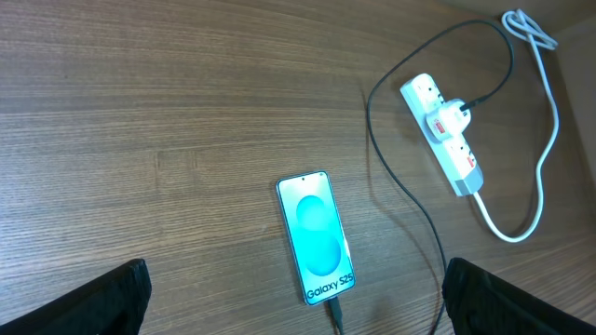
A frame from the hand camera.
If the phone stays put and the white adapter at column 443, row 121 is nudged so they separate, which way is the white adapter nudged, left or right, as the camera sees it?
Right.
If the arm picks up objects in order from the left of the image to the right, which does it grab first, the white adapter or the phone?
The phone.
